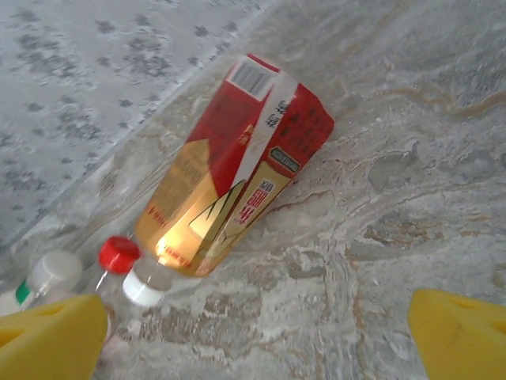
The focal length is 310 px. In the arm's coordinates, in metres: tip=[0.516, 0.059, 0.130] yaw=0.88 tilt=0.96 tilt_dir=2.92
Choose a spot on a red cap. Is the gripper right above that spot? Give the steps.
Red cap: at (118, 255)
Where the gripper would land: (357, 307)
Error right in the picture ≈ -0.164 m
Error up in the picture ≈ 0.042 m
Picture right, in the arm's axes = (cos(yaw), sin(yaw)) = (cos(0.88), sin(0.88)) = (0.637, 0.771)
Picture up, in the arm's axes = (-sin(yaw), cos(yaw)) = (-0.771, 0.637)
Move = error right * picture right + error up * picture up = -0.164 * (0.637, 0.771) + 0.042 * (-0.771, 0.637) = (-0.137, -0.100) m
Goal = tip + move = (0.516, 0.059) + (-0.137, -0.100) = (0.379, -0.041) m
Distance to move = sqrt((-0.137)^2 + (-0.100)^2) = 0.170 m
Lined up (within 0.02 m)? 0.170 >= 0.02, so no
